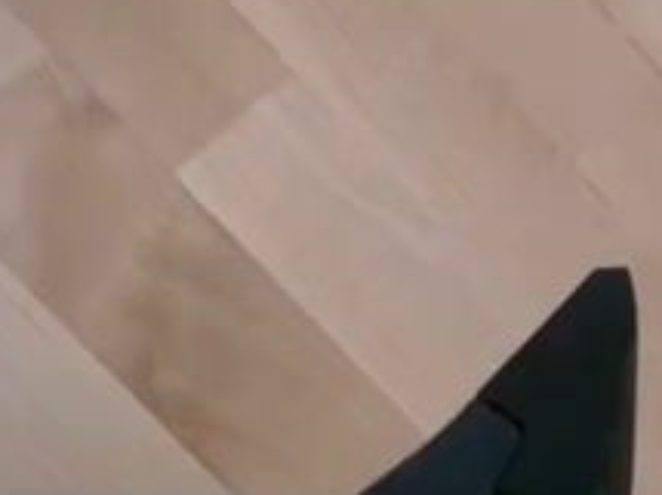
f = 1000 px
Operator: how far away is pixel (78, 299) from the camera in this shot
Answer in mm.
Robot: I'd estimate 281 mm.
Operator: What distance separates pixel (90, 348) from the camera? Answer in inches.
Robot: Estimated at 11.0 in.
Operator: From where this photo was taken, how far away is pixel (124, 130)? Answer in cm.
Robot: 29.1 cm or so.
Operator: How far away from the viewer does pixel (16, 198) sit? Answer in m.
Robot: Depth: 0.285 m.
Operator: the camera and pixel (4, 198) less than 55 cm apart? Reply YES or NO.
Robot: YES
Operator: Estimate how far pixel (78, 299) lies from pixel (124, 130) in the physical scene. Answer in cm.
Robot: approx 4.7 cm
